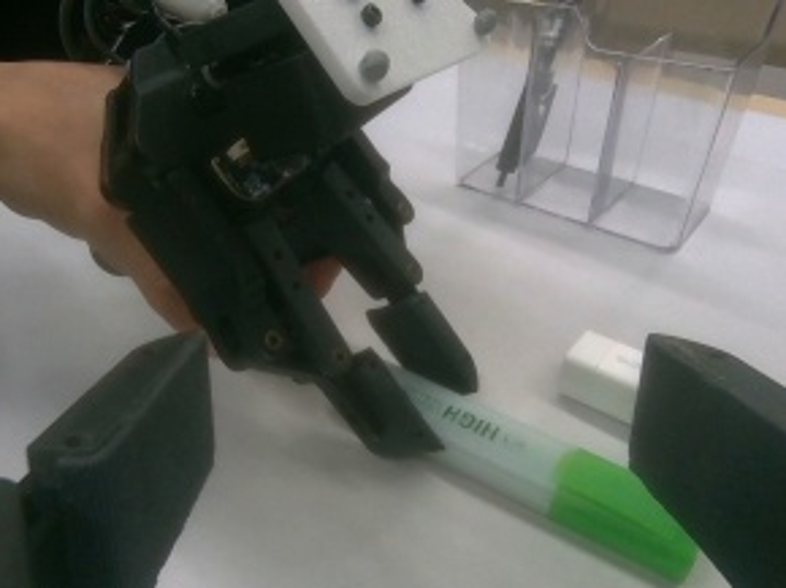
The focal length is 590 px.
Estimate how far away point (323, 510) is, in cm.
18.8
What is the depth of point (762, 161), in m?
0.347
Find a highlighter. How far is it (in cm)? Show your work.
Location: (551, 480)
Edges: (520, 503), (555, 439)
Size in the image = sqrt((555 - 520)**2 + (503 - 439)**2) = 73 px
Actual size ~ 2.3 cm
Depth = focal length * actual size / size in the image = 590 * 2.3 / 73 = 18.6 cm
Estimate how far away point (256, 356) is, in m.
0.159
